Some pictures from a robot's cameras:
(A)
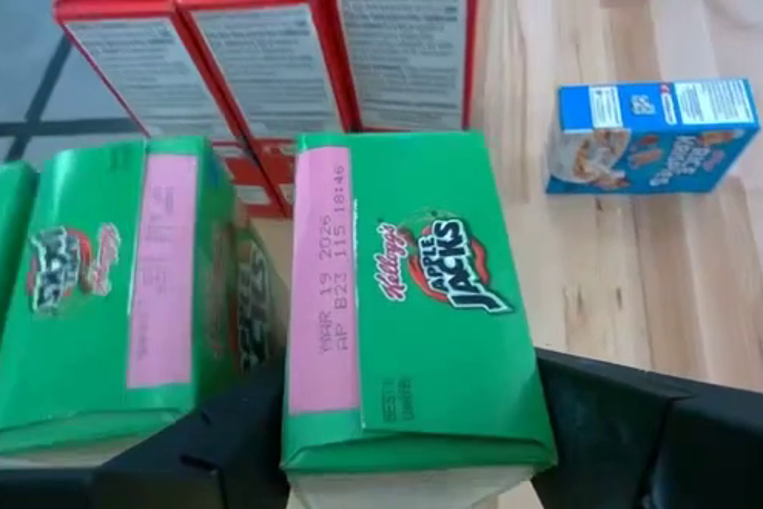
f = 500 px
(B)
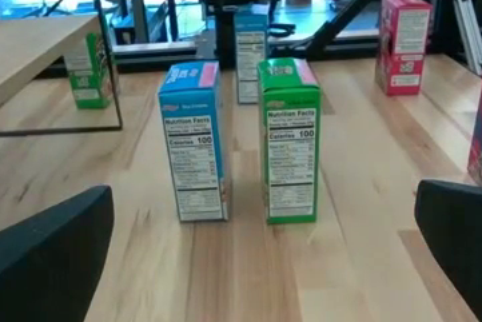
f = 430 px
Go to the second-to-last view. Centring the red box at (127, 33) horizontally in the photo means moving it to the right.
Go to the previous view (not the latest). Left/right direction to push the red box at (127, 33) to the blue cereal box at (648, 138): right.
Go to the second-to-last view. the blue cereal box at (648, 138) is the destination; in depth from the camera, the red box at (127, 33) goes farther
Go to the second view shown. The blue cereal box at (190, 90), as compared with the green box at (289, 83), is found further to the left in the image.
